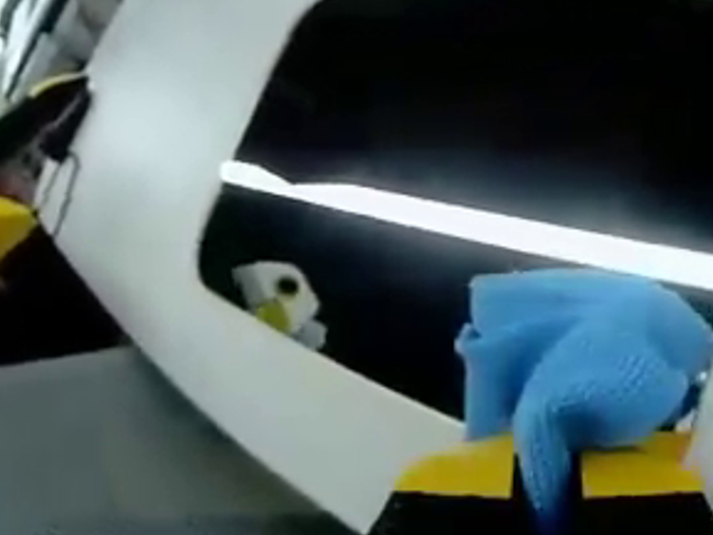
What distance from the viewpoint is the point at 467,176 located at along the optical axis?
0.164 metres

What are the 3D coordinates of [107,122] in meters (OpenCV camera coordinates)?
(-0.258, -0.130, 0.467)

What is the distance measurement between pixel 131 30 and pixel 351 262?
0.519 meters

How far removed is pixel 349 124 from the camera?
0.688 feet

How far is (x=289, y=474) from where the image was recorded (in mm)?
190

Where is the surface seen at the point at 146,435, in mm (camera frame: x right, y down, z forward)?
(-112, 85, 243)

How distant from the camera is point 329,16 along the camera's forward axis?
247 millimetres

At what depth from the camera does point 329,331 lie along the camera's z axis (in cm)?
18.7

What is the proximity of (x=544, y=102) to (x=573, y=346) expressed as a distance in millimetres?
91

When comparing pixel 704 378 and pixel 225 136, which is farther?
pixel 225 136

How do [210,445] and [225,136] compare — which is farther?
[225,136]

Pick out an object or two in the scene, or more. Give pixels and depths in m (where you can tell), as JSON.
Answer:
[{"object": "cloth", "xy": [581, 363], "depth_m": 0.091}, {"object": "mirror", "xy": [494, 109]}]

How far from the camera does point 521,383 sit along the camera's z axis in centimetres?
10.8

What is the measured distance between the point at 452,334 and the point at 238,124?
184 mm

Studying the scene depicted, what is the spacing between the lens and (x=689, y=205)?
11.4 cm

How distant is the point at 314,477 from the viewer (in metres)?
0.182

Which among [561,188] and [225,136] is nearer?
[561,188]

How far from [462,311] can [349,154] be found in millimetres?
85
